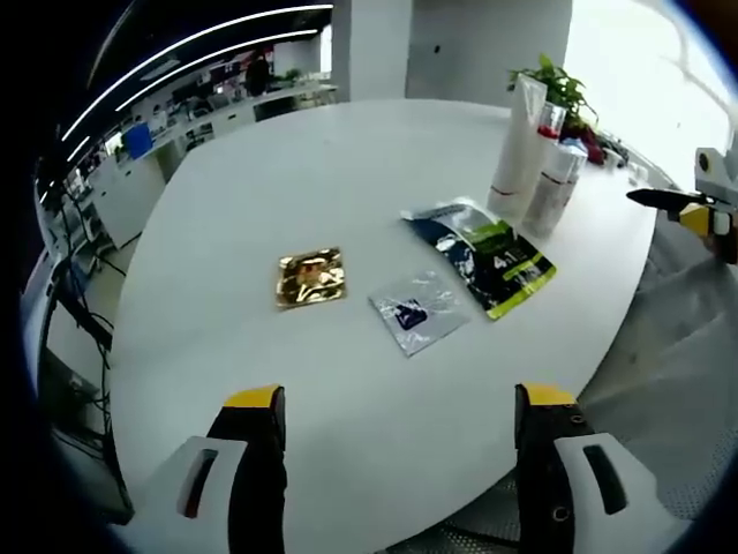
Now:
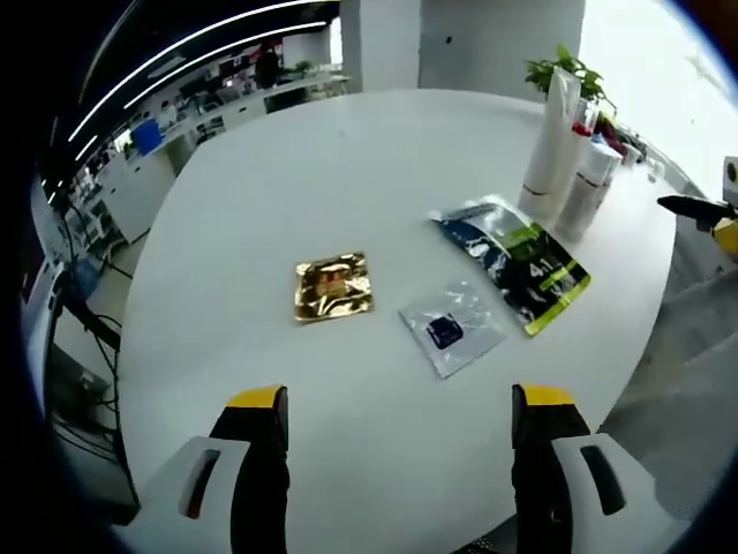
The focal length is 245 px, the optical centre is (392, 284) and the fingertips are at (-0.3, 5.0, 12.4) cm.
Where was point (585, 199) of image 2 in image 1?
[549, 196]
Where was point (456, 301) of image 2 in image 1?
[421, 289]
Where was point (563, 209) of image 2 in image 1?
[528, 206]
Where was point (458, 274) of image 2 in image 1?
[425, 265]
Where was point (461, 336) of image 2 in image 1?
[425, 319]
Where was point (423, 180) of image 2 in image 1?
[398, 184]
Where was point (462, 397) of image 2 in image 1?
[427, 373]
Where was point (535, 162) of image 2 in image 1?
[502, 163]
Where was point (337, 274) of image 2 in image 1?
[315, 266]
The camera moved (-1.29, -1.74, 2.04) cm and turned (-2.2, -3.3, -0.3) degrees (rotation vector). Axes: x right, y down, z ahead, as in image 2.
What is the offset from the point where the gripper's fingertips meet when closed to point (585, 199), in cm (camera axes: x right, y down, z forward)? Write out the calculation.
Same point in image 1: (549, 196)
Lens distortion: too large to triangulate
Depth by eye ≈ 18.8 cm
Right of the camera ≈ 20.6 cm
Down from the camera ≈ -9.1 cm
From the fingertips = (right, down, depth) - fingertips = (20.6, -9.1, 18.8) - (-0.3, 5.0, 12.4) = (20.9, -14.1, 6.4) cm
Between the fingers? no
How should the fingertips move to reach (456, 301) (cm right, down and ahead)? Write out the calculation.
Same point in image 1: (421, 289)
Lens distortion: small
With the camera's turn undone = (421, 289) rotated by (2.2, 3.3, 0.3) degrees = (435, 280)
Parallax in x = 435 - 456 = -21 px
Pixels from centre = 435 - 392 = 43 px
Depth = (focal length * move right - pixels from centre * move ahead) / parallax = (245 * (-1.29) - 43 * 2.04) / (-21) = (-316.05 - 87.72) / (-21) = -403.77 / (-21) = 19.2 cm
Right of the camera = (x - centre x) * depth / focal length = (456 - 392) * 19.2 / 245 = 5.0 cm
Down from the camera = (y - centre y) * depth / focal length = (301 - 284) * 19.2 / 245 = 1.3 cm
From the fingertips = (right, down, depth) - fingertips = (5.0, 1.3, 19.2) - (-0.3, 5.0, 12.4) = (5.3, -3.7, 6.8) cm
Between the fingers? no
